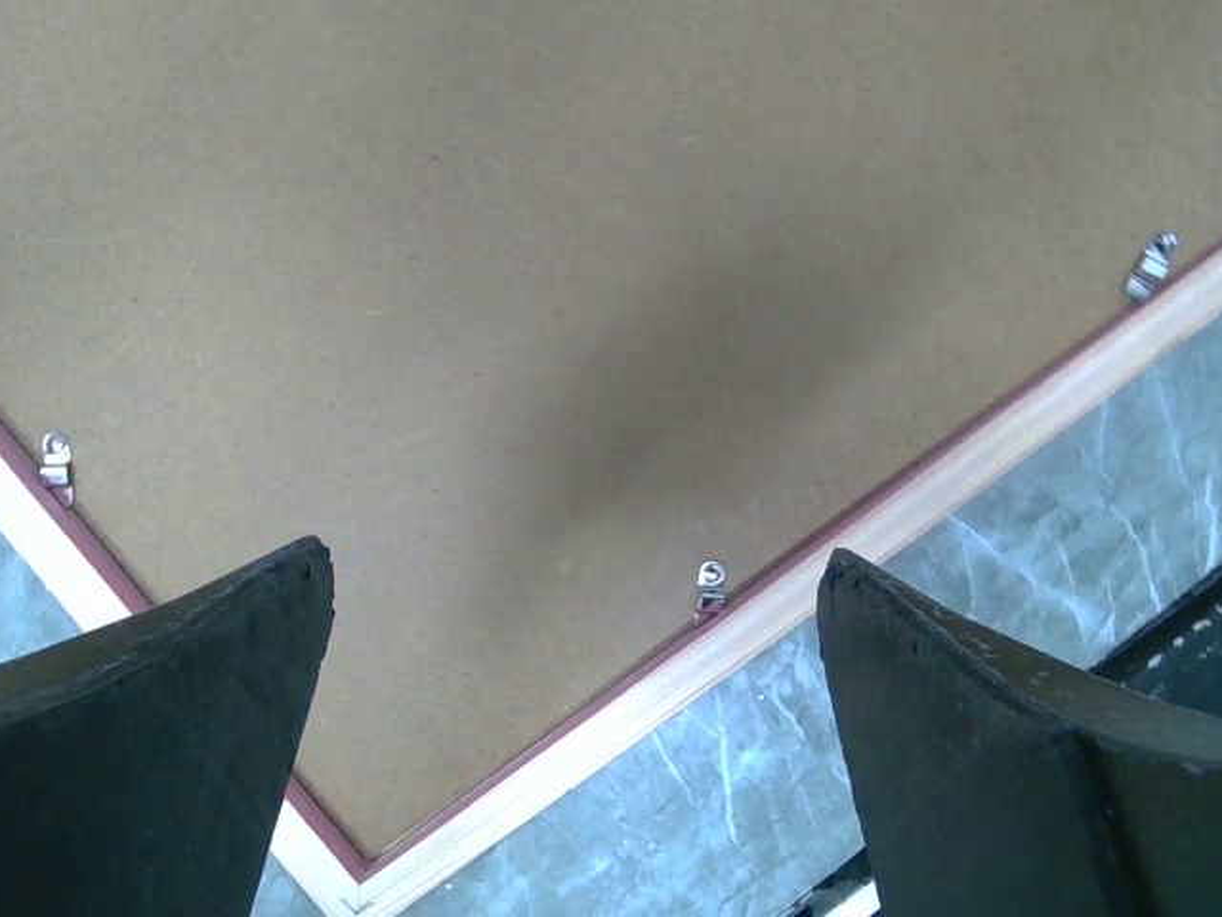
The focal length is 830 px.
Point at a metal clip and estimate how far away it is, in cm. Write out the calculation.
Location: (56, 447)
Opposite edges: (53, 432), (57, 501)
Apparent span = sqrt((57 - 53)^2 + (501 - 432)^2) = 69 px
True span ≈ 2.2 cm
Depth = focal length * true span / apparent span = 830 * 2.2 / 69 = 26.5 cm
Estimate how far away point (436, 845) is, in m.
0.269
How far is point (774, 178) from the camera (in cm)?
25.8
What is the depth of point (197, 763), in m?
0.099
